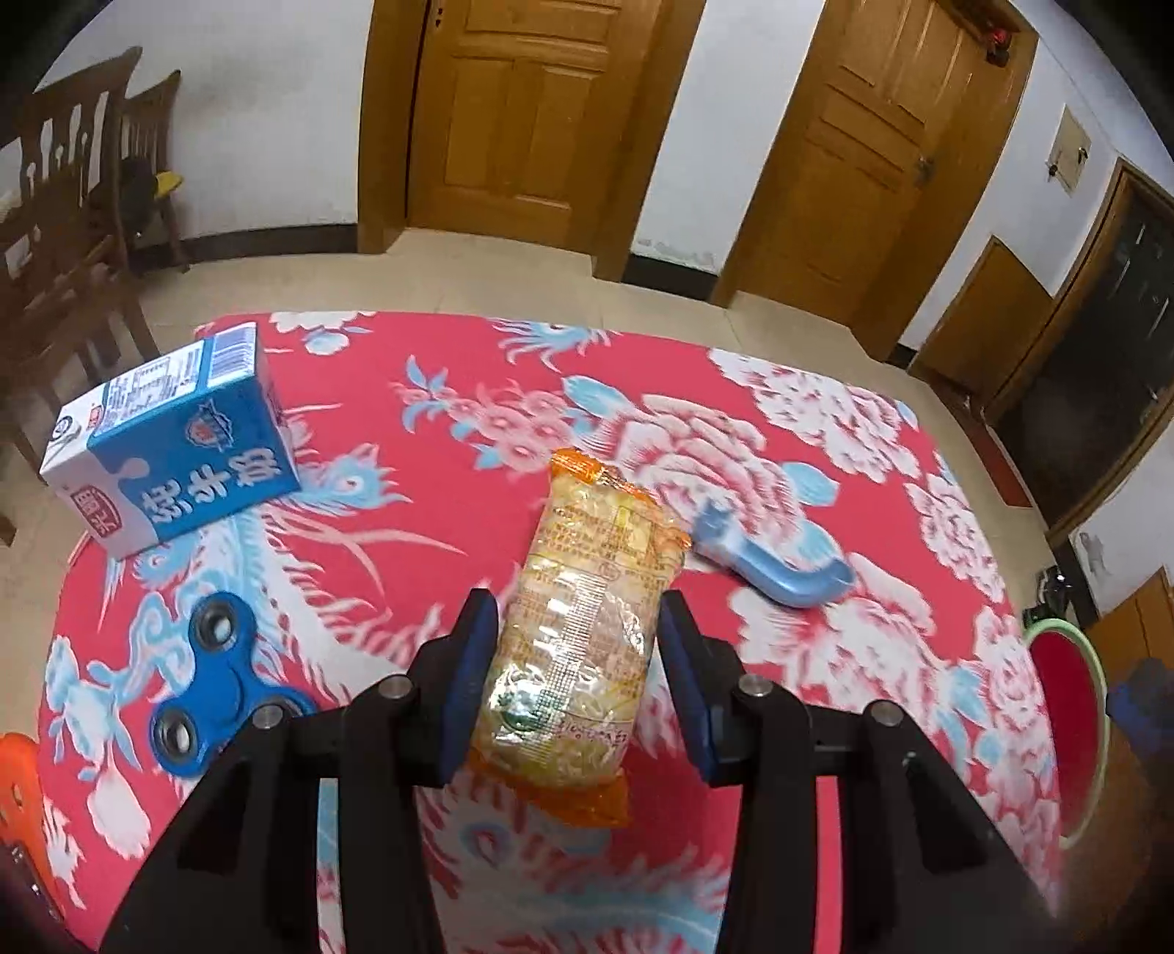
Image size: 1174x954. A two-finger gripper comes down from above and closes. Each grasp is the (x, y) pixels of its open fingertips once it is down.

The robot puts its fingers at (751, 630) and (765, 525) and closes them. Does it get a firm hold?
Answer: Yes

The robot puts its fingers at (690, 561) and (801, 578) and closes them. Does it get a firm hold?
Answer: No

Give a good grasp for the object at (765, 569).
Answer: [[746, 608], [767, 542]]

